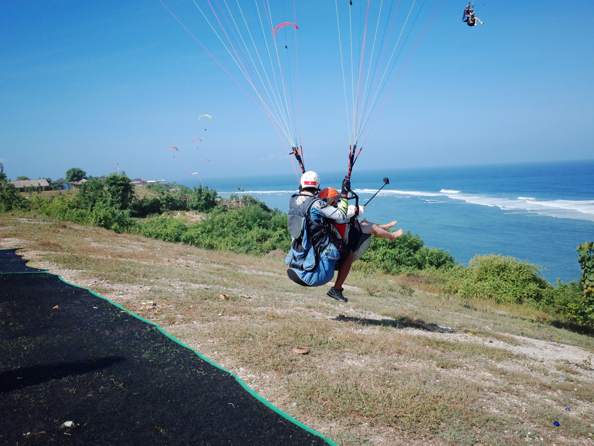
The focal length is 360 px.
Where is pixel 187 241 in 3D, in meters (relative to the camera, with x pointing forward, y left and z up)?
(21.94, 6.72, -1.11)

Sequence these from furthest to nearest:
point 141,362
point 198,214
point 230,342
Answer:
point 198,214
point 230,342
point 141,362

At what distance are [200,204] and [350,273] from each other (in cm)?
2885

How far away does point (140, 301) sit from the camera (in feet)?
21.9

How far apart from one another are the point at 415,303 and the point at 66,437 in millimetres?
10234

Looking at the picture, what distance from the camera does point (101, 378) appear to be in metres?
4.00

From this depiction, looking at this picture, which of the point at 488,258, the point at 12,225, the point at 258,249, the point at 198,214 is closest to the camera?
the point at 12,225

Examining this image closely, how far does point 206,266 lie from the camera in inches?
484

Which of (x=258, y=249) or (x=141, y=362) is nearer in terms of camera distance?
(x=141, y=362)

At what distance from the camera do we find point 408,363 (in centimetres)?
525

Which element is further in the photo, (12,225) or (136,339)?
(12,225)

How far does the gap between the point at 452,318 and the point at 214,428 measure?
7.53 meters

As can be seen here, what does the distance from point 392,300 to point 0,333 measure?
9.40 m

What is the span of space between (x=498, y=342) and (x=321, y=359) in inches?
179

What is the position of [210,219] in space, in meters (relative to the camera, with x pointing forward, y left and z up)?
(31.90, 7.70, 0.34)

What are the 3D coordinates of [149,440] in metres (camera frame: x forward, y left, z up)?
(3.19, 1.31, -1.92)

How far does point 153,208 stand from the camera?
42.7 meters

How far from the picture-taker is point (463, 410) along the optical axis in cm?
409

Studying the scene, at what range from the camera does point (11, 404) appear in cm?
344

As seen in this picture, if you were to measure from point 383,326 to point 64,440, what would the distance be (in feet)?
17.6

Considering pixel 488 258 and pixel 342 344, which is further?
pixel 488 258

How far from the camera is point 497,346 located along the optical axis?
693 centimetres

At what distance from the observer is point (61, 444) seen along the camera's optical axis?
3009 mm
